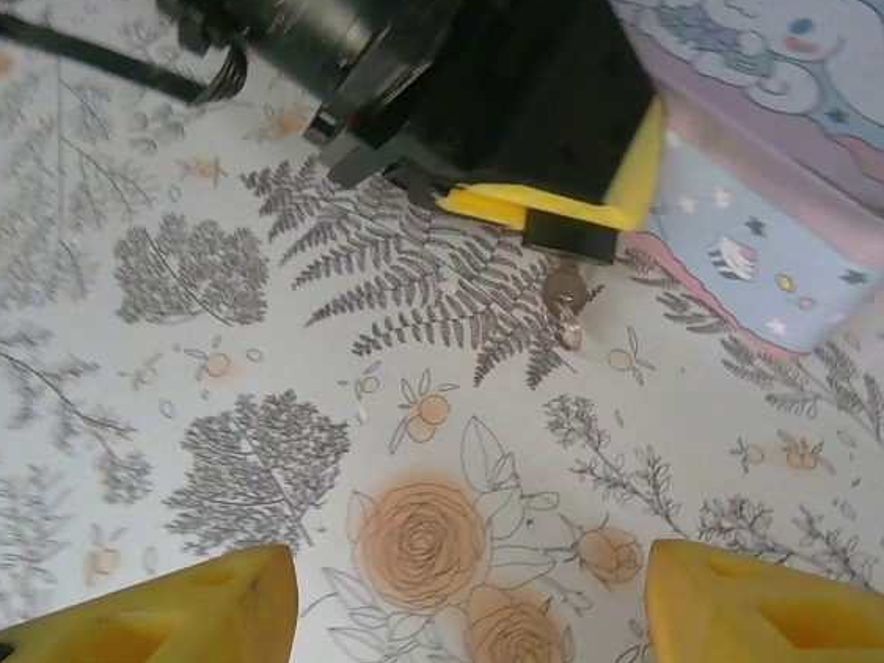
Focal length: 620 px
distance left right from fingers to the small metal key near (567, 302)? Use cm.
right by 3.8

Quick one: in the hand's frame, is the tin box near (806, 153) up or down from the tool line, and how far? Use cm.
up by 4.9

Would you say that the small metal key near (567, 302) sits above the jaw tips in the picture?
yes

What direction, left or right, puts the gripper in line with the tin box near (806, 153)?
right

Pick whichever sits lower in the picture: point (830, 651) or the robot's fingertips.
point (830, 651)

